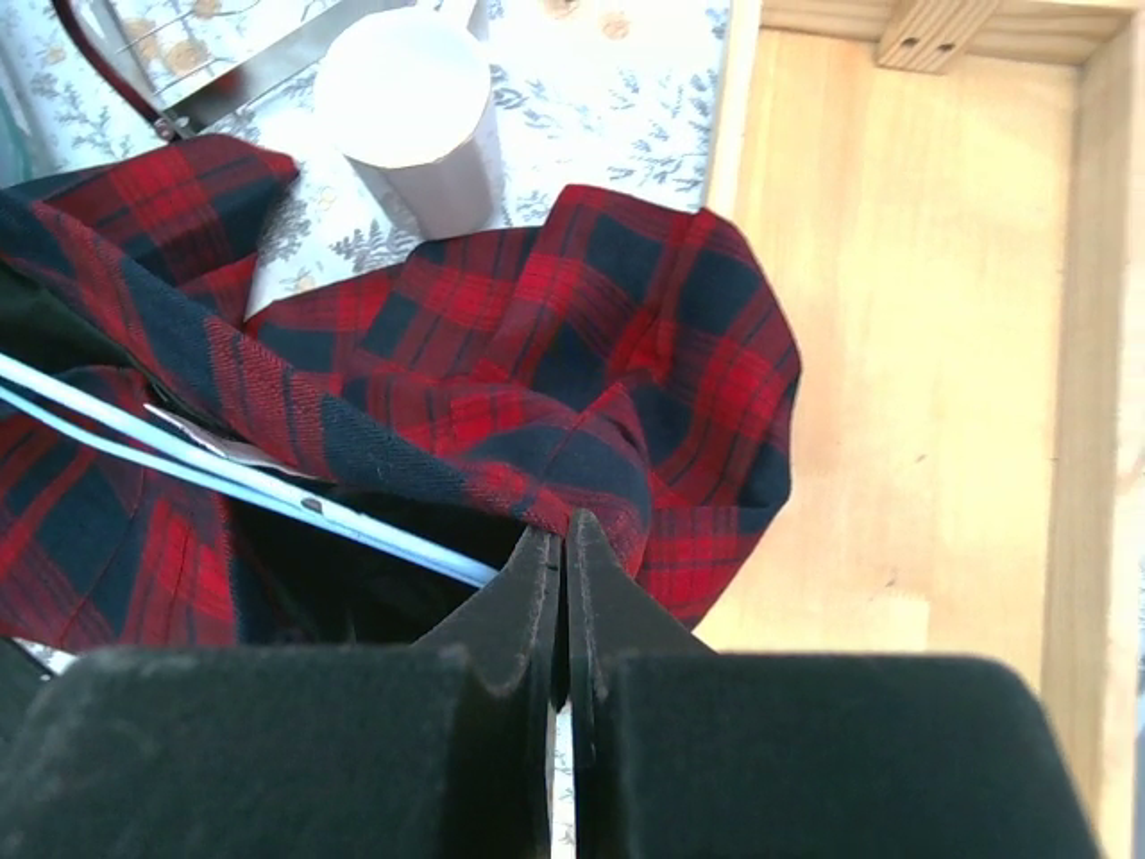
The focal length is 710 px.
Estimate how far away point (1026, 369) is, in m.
0.406
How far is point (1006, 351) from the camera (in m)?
0.408
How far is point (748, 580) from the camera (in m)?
0.394
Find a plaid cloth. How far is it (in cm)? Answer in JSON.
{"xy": [598, 358], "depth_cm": 38.1}
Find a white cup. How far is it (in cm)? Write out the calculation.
Location: (403, 85)
Opposite edges: (324, 132), (495, 113)
Span in the image = √((495 − 324)² + (132 − 113)²) = 172 px
Actual span ≈ 8.0 cm
Distance from the camera = focal length × actual span / span in the image = 710 × 8.0 / 172 = 33.0 cm
